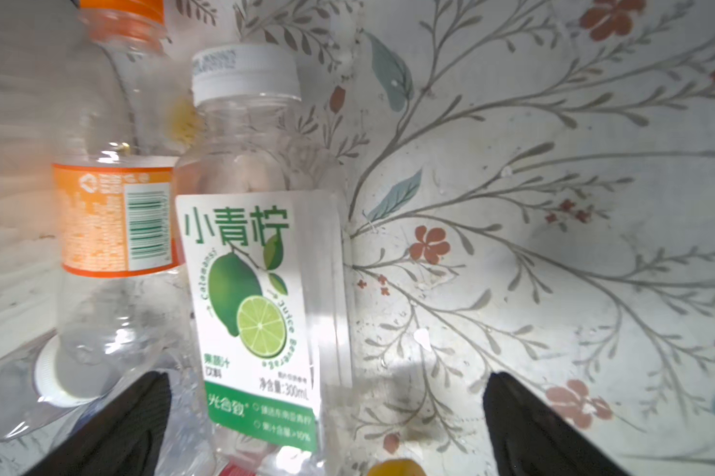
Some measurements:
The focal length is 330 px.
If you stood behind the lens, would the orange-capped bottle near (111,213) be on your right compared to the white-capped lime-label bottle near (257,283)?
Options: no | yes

no

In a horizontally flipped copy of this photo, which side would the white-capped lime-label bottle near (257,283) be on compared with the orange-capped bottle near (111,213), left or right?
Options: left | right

left

